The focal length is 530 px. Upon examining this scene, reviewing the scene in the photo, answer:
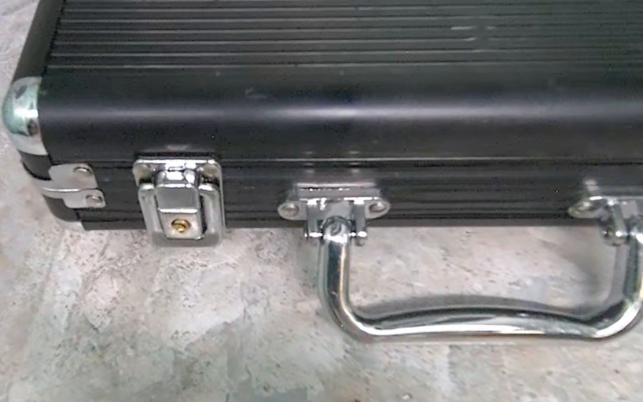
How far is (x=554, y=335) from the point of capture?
0.18 metres

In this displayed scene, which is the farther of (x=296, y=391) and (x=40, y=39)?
(x=296, y=391)

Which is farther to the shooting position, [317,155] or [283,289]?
[283,289]

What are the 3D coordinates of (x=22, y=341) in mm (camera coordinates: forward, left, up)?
(169, 104, -46)

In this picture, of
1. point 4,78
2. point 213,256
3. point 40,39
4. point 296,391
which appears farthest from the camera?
point 4,78

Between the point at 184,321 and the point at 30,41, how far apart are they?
0.10m

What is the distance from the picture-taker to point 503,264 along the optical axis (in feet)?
0.67

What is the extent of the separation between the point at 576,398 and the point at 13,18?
0.943 feet

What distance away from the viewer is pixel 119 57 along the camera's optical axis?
15.2 centimetres

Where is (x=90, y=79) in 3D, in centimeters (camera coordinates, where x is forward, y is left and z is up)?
(14.6, 6.8, 3.3)

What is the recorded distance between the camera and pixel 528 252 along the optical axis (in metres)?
0.21

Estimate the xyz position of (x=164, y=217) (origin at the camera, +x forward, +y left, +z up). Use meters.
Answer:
(0.162, 0.051, -0.005)

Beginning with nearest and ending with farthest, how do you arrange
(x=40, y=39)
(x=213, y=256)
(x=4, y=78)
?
(x=40, y=39) < (x=213, y=256) < (x=4, y=78)

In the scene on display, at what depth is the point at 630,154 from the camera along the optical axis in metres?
0.17

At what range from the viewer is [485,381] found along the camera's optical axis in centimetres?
18.1

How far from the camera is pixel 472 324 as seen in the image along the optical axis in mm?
181

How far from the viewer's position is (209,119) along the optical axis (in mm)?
149

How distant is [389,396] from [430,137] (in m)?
0.08

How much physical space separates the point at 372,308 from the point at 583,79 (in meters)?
0.09

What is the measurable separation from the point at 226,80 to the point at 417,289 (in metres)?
0.10

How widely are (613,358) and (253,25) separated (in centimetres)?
15.5

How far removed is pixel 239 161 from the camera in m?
0.15

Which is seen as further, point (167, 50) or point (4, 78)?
point (4, 78)
